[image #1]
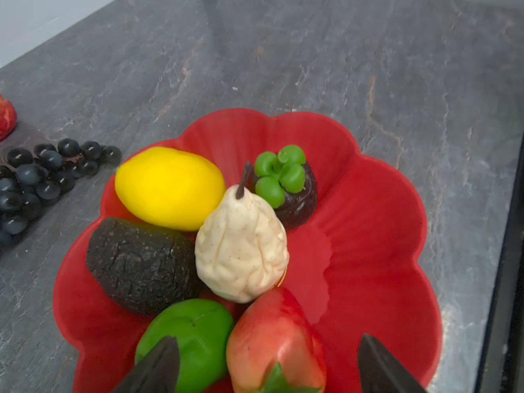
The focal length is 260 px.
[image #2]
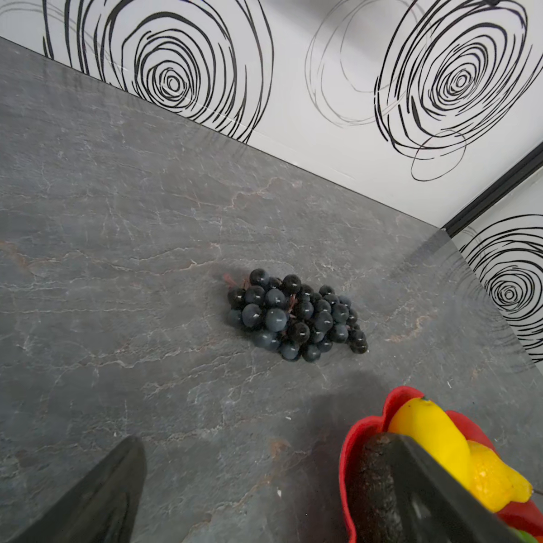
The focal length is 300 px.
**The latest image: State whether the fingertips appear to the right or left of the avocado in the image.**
Left.

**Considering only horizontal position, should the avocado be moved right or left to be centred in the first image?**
Right.

